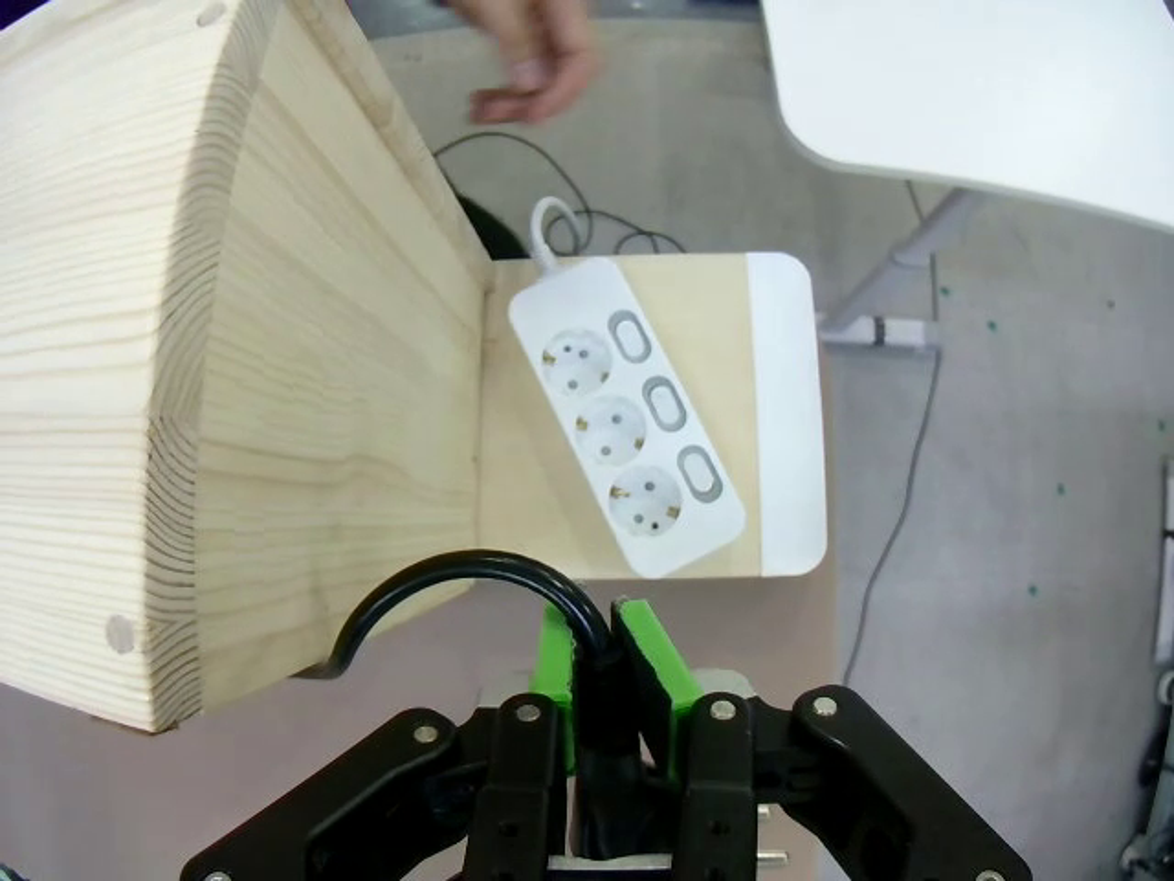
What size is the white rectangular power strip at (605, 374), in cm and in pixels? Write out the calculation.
True size ≈ 17.3 cm
Endpoints: (554, 271), (698, 559)
Apparent size = √((698 - 554)² + (559 - 271)²) = 322 px
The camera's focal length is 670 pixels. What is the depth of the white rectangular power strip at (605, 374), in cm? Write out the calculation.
Distance from the camera = focal length · true size / apparent size = 670 · 17.3 / 322 = 36.0 cm
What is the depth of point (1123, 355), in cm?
126.5
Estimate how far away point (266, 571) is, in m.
0.15
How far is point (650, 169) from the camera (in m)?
1.34
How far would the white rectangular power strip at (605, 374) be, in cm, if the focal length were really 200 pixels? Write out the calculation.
Distance from the camera = focal length · true size / apparent size = 200 · 17.3 / 322 = 10.7 cm
